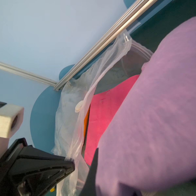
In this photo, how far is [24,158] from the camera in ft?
0.51

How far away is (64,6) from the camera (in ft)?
1.24

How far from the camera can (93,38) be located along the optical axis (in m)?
0.49

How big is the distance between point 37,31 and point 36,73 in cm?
37.3

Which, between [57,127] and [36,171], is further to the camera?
[57,127]

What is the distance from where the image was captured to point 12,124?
13.6cm

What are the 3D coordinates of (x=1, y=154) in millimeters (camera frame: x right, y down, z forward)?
(-122, 67, 146)

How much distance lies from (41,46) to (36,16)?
0.499 feet

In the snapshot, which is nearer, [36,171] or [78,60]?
[36,171]

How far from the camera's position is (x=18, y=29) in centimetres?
47.8

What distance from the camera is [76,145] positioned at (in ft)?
0.58

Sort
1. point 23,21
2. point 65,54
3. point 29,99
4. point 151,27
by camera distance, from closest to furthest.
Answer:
point 151,27
point 23,21
point 65,54
point 29,99

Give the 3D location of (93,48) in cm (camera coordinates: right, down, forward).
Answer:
(-1.8, -21.1, 49.6)

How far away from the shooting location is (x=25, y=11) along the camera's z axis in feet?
1.33

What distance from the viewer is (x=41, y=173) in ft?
0.54

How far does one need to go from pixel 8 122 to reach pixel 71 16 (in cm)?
42.1

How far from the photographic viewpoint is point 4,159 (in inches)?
5.78

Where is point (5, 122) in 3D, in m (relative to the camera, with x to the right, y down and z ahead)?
(-0.100, 0.025, 0.124)

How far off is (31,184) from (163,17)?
0.48 meters

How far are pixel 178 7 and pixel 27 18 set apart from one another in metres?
0.52

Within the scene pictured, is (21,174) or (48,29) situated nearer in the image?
(21,174)

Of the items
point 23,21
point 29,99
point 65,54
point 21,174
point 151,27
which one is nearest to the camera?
point 21,174

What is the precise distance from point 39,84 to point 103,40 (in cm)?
62.6
